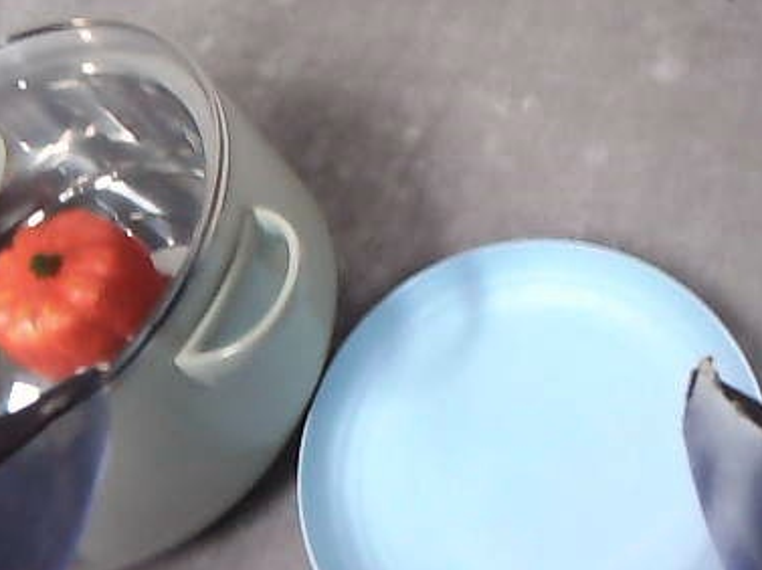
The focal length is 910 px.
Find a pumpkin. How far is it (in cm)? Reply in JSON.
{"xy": [63, 294], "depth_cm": 40.1}
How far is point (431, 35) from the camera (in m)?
0.56
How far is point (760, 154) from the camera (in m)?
0.44
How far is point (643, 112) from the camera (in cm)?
47.5
